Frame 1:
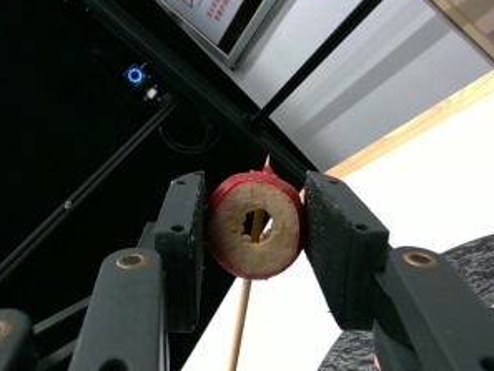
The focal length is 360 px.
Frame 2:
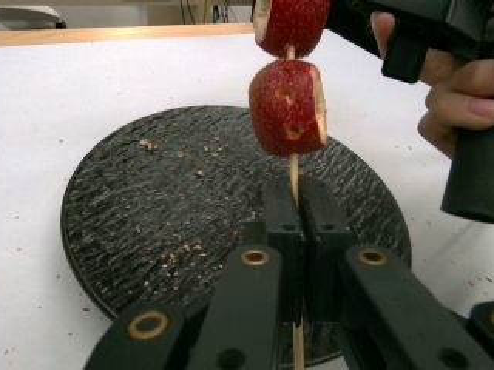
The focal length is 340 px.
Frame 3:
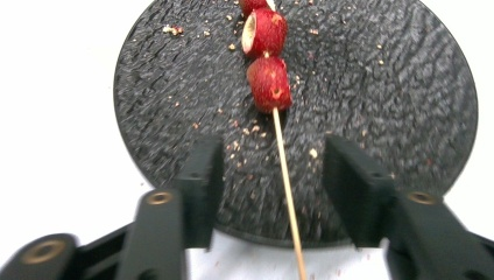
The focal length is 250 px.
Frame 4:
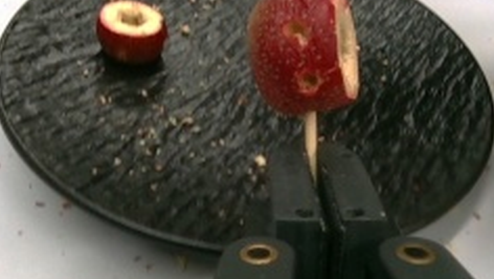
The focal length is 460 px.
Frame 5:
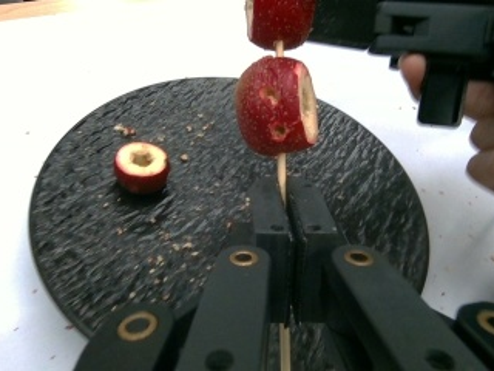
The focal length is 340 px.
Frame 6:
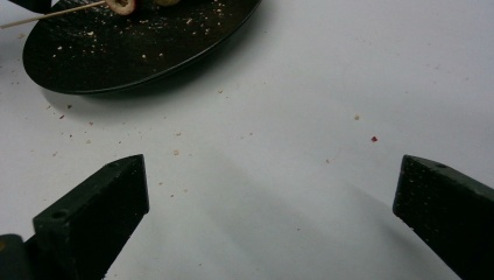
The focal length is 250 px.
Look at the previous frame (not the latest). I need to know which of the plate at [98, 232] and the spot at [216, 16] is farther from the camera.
The spot at [216, 16] lies farther out.

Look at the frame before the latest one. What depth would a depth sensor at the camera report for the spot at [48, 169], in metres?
It's about 0.17 meters away.

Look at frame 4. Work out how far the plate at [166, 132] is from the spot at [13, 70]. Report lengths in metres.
0.06 meters or so.

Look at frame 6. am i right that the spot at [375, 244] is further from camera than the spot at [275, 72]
No

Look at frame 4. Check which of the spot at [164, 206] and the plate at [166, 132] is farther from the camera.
The farther one is the plate at [166, 132].

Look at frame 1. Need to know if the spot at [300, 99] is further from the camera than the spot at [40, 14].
Yes

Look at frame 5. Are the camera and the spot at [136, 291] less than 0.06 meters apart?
No

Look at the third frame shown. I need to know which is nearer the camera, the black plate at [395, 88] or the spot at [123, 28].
The closer one is the black plate at [395, 88].

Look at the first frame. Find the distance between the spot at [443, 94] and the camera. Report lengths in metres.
It's 1.41 meters away.

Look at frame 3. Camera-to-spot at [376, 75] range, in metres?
The spot at [376, 75] sits about 0.16 meters away.

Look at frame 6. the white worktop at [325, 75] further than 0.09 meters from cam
Yes

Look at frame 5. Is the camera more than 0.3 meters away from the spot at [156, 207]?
No

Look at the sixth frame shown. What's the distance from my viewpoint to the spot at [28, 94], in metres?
The depth is 0.21 meters.

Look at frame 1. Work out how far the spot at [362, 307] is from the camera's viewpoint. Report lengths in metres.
The camera is 0.08 meters from the spot at [362, 307].

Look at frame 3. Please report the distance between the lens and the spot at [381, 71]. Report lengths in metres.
The camera is 0.16 meters from the spot at [381, 71].

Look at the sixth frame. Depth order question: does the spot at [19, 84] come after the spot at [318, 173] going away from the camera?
Yes

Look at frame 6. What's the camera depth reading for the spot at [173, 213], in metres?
Approximately 0.13 meters.

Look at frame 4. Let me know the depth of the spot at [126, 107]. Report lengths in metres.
Maybe 0.18 meters.

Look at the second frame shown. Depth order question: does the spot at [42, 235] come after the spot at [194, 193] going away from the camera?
No

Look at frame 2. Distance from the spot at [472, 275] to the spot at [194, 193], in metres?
~0.20 meters

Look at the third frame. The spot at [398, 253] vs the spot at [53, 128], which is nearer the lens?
It looks like the spot at [398, 253] is nearer.

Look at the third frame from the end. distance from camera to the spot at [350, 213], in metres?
That's 0.08 meters.

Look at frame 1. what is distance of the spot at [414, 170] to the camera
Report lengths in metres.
0.35 meters from the camera.

